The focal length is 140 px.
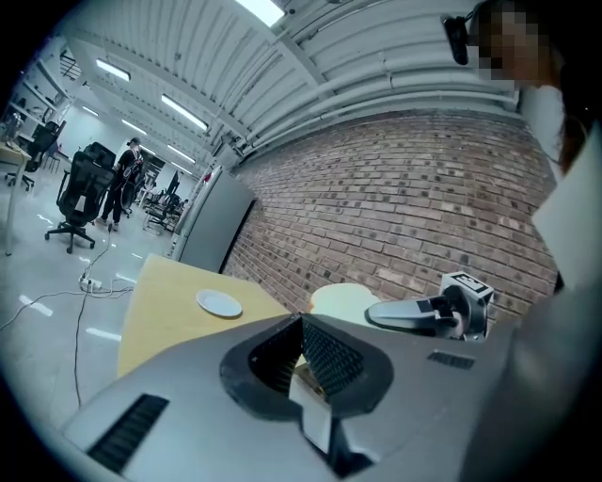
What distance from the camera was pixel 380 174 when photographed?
0.831 meters

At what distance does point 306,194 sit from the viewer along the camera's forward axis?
1212 millimetres

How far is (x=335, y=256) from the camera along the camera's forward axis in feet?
2.753

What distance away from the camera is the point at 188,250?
135.1 centimetres

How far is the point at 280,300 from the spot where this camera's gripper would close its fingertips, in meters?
0.958

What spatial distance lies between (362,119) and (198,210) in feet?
6.642

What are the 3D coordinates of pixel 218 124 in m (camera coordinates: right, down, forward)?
(-1.953, -2.761, 2.507)

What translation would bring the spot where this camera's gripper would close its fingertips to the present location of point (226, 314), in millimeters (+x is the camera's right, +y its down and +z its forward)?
(-244, 178, 277)

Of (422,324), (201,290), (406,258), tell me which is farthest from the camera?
(406,258)

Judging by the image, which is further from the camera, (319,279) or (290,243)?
(290,243)

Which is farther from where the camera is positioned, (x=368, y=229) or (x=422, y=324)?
(x=368, y=229)

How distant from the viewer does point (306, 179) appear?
1.298 metres

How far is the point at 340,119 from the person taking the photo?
138.1cm

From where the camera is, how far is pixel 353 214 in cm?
86.3

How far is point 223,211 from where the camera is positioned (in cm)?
153.3

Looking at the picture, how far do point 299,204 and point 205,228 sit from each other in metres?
1.109

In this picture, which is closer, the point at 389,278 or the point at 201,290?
the point at 201,290

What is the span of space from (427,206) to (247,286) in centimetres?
108.5

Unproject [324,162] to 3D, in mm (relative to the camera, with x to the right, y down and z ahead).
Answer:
(214, -750, 1234)

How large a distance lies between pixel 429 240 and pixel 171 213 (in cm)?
577.9

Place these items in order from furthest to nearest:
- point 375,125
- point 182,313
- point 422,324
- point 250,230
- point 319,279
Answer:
point 250,230
point 375,125
point 319,279
point 182,313
point 422,324

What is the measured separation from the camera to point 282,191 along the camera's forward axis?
4.842ft

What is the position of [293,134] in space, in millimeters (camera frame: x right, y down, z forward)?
(-117, -1684, 1915)

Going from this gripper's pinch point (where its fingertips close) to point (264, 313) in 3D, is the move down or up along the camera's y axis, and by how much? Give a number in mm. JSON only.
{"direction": "down", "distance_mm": 246}

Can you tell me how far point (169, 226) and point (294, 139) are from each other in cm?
448.3

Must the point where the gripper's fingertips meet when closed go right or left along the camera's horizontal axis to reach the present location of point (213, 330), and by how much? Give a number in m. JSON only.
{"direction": "left", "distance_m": 0.239}

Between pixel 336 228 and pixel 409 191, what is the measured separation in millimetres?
500
